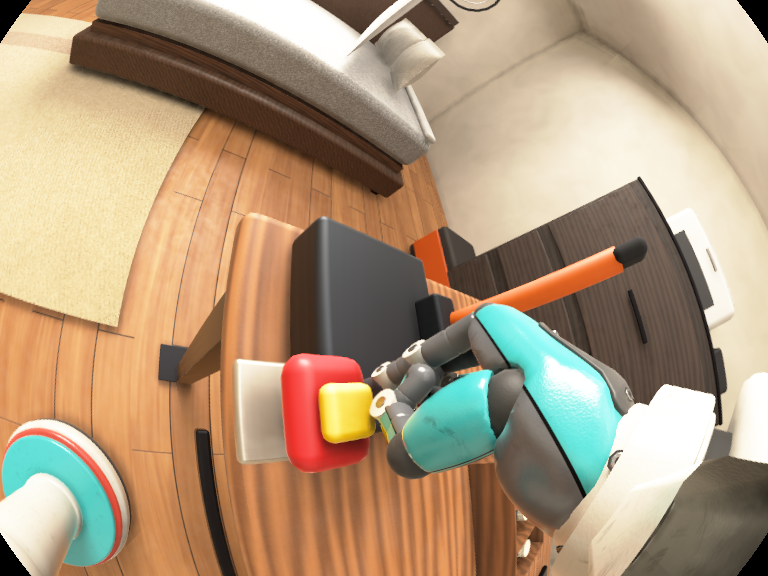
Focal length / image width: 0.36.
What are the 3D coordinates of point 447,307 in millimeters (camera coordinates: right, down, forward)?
(54, 17, 230)

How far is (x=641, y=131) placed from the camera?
4.167 feet

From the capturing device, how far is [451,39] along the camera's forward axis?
6.618ft

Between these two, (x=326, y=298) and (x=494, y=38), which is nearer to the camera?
(x=326, y=298)

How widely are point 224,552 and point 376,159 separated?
1.861 metres

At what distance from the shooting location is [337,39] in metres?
1.223

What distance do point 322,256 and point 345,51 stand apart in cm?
173.9

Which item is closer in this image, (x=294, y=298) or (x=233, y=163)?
(x=294, y=298)

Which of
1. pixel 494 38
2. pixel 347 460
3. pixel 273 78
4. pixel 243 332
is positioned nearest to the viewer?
pixel 347 460

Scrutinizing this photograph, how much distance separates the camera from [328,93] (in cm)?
107.7

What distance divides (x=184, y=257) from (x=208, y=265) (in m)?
0.096

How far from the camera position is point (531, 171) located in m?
2.025

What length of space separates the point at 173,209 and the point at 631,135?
9.935 feet

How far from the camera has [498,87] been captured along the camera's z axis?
2395 mm

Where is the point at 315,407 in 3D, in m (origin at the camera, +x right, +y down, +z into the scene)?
(-0.022, 0.039, 0.082)

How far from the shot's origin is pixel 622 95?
1.362 m

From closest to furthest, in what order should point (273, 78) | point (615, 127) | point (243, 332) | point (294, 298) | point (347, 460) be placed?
point (347, 460) < point (243, 332) < point (294, 298) < point (273, 78) < point (615, 127)

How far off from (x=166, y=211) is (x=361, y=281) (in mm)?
989

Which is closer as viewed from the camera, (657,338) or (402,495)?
(402,495)

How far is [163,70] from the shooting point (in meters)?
0.652

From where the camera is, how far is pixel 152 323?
2.053 feet

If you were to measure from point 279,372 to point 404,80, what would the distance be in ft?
5.452

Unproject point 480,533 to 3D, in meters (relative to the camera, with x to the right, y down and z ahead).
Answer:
(0.127, 0.324, 0.244)
